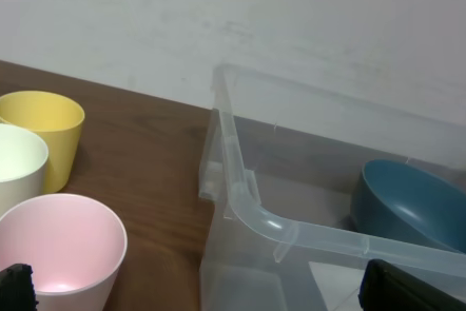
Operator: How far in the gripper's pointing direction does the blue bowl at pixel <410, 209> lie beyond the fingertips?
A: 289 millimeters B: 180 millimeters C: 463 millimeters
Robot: A
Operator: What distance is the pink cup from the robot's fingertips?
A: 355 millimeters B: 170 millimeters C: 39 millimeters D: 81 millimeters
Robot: B
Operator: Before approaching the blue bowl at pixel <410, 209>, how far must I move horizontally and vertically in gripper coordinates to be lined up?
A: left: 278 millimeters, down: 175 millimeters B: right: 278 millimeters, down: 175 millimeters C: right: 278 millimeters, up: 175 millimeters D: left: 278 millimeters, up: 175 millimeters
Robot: B
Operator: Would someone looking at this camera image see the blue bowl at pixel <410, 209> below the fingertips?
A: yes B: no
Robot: B
